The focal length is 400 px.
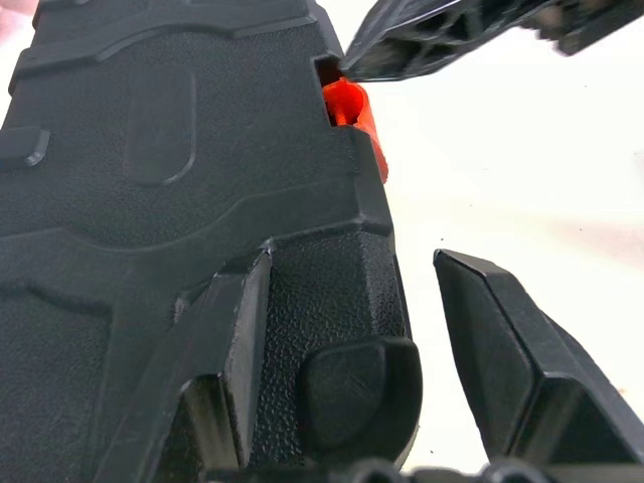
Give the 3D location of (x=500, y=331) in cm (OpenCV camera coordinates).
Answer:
(3.1, 1.5, 6.9)

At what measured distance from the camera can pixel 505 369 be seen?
0.067 metres

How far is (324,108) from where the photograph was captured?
0.439 feet

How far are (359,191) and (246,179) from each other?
0.036m

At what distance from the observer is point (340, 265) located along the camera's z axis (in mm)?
105

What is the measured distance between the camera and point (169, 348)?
0.217ft

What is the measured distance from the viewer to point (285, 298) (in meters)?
0.103

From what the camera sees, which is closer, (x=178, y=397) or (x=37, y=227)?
(x=178, y=397)

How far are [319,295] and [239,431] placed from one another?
0.041m

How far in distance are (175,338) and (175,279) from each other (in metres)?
0.045

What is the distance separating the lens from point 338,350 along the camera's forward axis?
95mm

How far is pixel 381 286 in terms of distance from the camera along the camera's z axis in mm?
103

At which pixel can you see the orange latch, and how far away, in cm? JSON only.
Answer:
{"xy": [352, 116], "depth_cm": 13.8}

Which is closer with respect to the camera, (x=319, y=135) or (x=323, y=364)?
(x=323, y=364)

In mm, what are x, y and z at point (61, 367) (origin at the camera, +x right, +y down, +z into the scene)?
(-66, 32, 100)

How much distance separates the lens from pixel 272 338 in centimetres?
9.8

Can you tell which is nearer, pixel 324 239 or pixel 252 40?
pixel 324 239

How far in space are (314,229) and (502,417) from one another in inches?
2.51
